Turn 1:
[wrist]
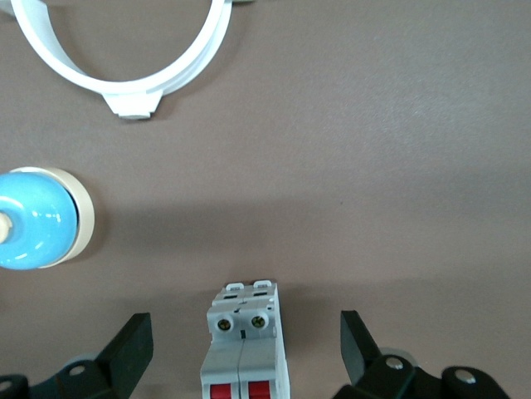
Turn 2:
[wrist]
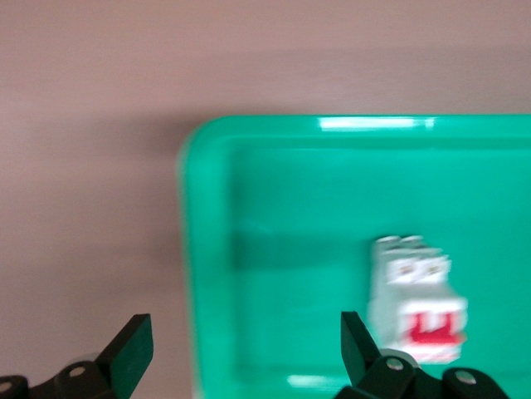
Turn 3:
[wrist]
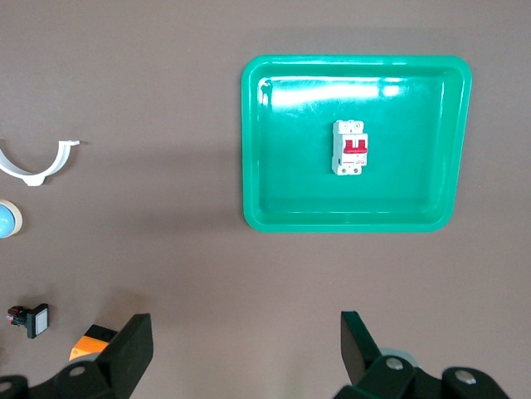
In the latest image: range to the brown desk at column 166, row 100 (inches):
19.3
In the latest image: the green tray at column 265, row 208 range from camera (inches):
20.9
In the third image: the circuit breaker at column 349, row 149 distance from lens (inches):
17.4
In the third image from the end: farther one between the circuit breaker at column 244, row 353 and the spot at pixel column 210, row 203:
spot at pixel column 210, row 203
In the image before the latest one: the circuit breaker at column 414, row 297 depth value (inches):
7.9
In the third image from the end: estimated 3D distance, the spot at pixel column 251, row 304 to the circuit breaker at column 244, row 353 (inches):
1.0
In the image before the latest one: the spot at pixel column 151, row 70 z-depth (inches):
9.1
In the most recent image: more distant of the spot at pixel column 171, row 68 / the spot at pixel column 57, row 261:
spot at pixel column 57, row 261
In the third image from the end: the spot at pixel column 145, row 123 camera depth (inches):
7.9
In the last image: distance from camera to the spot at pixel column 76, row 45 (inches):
18.6
